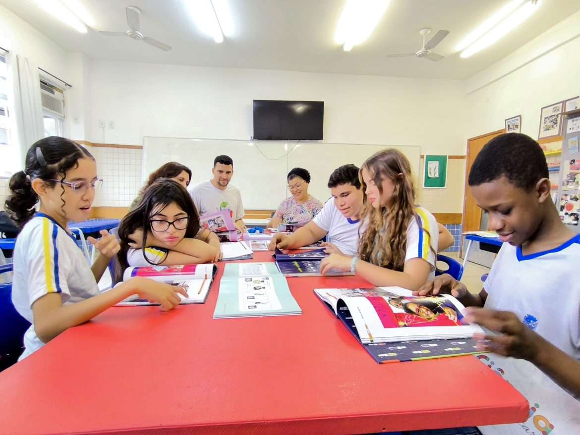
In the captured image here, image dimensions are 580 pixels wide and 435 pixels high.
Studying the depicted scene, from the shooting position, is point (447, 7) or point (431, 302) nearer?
point (431, 302)

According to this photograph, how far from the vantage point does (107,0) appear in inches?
115

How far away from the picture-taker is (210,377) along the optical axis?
19.6 inches

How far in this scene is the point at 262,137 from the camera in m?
4.59

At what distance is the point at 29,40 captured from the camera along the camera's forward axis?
11.2 ft

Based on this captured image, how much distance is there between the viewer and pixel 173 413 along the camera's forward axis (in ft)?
1.37

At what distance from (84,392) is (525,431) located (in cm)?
83

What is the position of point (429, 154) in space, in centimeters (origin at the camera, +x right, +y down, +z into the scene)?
(237, -108, 493)

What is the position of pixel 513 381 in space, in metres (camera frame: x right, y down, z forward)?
(0.51, 0.38, 0.66)

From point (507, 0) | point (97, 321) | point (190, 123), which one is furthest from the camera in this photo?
point (190, 123)

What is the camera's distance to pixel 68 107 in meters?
4.11

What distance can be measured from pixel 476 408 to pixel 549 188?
1.93 ft

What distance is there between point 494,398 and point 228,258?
1.22 meters

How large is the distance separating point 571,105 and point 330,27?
2.78 meters

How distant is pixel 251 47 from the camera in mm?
3873

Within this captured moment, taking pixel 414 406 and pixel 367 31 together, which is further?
pixel 367 31

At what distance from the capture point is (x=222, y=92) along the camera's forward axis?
178 inches

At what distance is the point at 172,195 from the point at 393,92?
4597 millimetres

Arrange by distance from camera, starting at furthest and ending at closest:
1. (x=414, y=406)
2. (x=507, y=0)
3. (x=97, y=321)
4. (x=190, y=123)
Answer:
(x=190, y=123) → (x=507, y=0) → (x=97, y=321) → (x=414, y=406)

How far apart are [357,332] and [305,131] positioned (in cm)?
430

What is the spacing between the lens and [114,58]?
4234 mm

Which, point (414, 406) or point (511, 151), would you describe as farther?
point (511, 151)

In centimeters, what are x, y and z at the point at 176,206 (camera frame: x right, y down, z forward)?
(-49, -5, 126)
